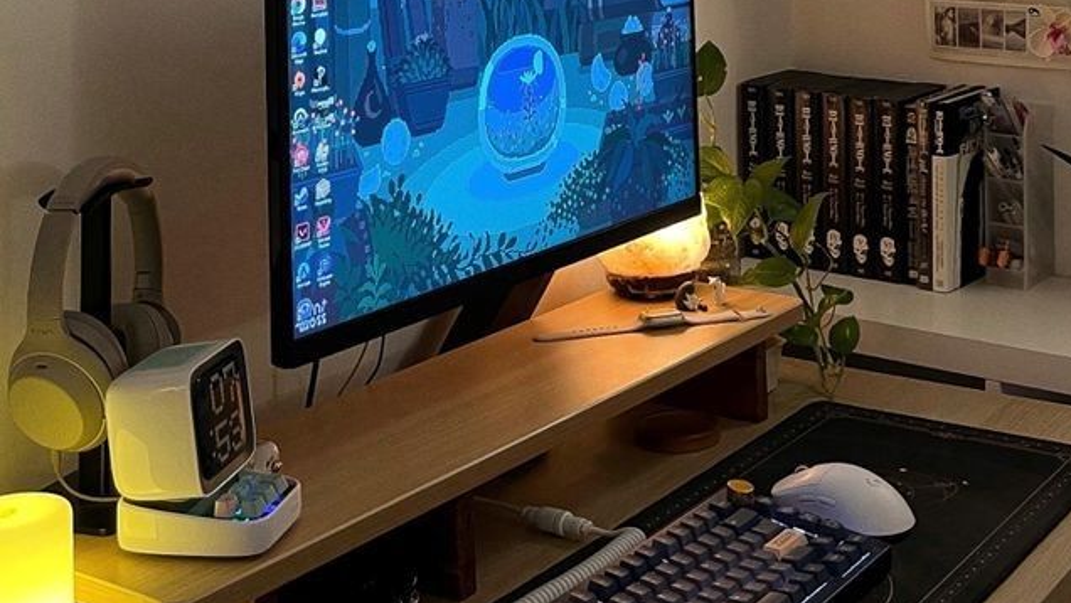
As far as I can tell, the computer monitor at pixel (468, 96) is 2.16 m from the camera.
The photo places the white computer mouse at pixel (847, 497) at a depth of 2.12 m.
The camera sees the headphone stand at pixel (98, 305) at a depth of 1.96 m.
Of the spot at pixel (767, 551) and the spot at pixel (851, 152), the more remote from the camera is the spot at pixel (851, 152).
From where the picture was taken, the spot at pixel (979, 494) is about 2.20 m away.
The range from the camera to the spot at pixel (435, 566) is 2.06 m.
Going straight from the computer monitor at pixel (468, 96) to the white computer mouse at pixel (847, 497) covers 0.45 m.
